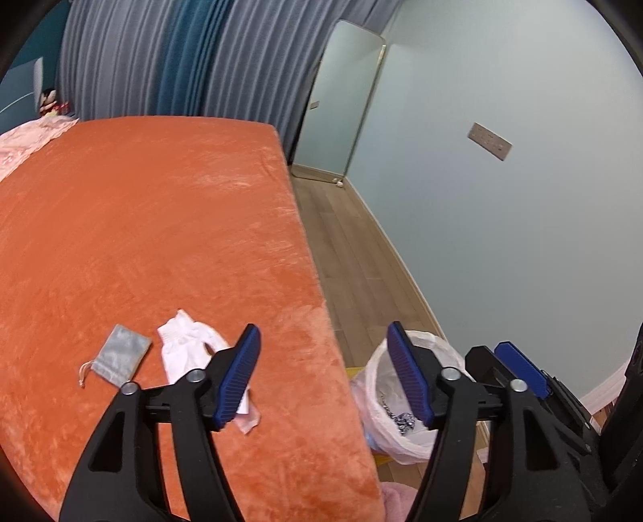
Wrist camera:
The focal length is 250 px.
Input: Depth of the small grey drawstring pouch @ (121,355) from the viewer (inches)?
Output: 9.8 inches
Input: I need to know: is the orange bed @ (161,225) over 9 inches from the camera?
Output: yes
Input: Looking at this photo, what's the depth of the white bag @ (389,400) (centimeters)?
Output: 52.7 centimeters
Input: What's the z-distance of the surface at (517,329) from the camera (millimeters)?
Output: 730 millimeters
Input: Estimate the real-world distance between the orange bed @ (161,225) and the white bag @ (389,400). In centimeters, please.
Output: 68.3 centimeters
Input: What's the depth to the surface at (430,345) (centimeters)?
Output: 44.9 centimeters
